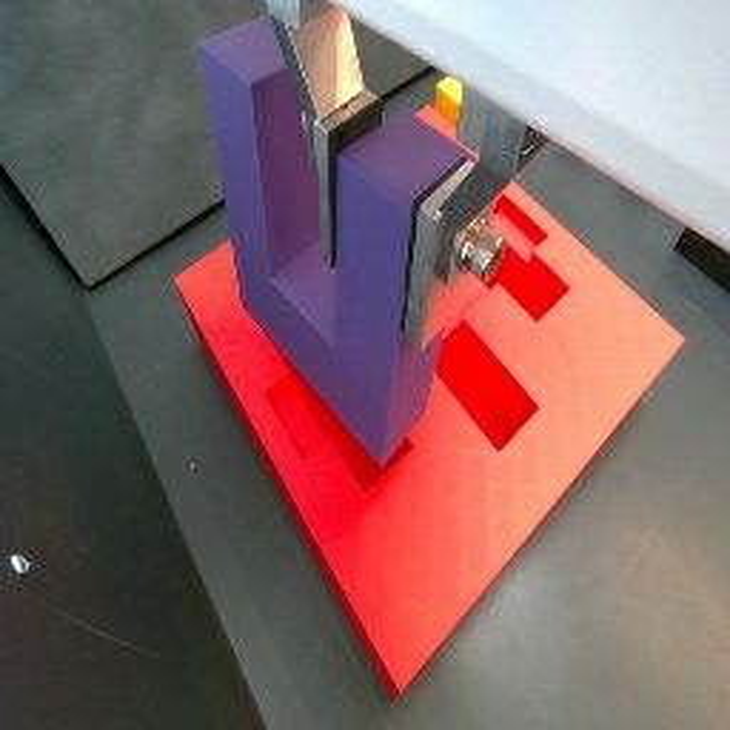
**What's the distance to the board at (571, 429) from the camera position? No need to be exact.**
I'd say 0.24 meters.

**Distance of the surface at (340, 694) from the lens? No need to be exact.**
The depth is 0.24 meters.

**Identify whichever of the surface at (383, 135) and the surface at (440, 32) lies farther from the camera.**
The surface at (383, 135), by depth.

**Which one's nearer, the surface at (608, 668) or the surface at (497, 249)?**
Should be the surface at (497, 249).

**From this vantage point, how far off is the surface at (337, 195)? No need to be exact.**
The surface at (337, 195) sits about 0.14 meters away.

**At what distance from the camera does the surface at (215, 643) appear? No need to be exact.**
0.24 meters, roughly.

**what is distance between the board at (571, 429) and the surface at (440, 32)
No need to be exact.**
They're about 0.21 meters apart.

